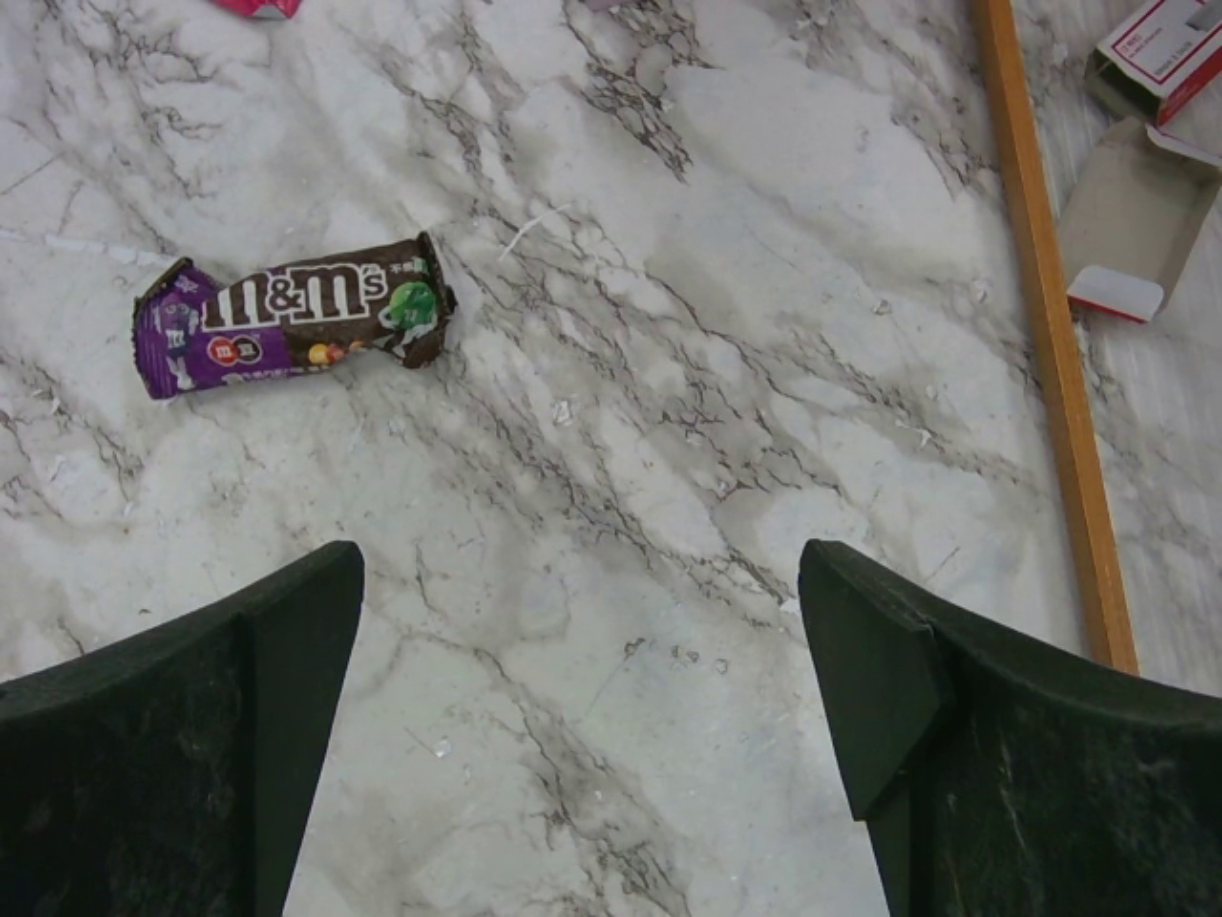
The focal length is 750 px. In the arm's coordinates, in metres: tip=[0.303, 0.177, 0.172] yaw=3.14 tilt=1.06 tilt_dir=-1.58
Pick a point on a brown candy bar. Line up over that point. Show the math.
Brown candy bar: pixel (287, 310)
Spot straight below the gripper: (584, 577)
Error right in the picture ≈ -0.113 m
Error up in the picture ≈ 0.102 m
Picture right, in the arm's axes = (cos(yaw), sin(yaw)) = (cos(3.14), sin(3.14)) = (-1.000, 0.002)
Picture up, in the arm's axes = (-sin(yaw), cos(yaw)) = (-0.002, -1.000)
Move = error right × picture right + error up × picture up = -0.113 × (-1.000, 0.002) + 0.102 × (-0.002, -1.000) = (0.113, -0.102) m
Goal = tip + move = (0.303, 0.177) + (0.113, -0.102) = (0.416, 0.075) m
Distance to move = √(0.113² + (-0.102)²) = 0.152 m
Lined up before moving (within 0.02 m)? 0.152 ≥ 0.02, so no
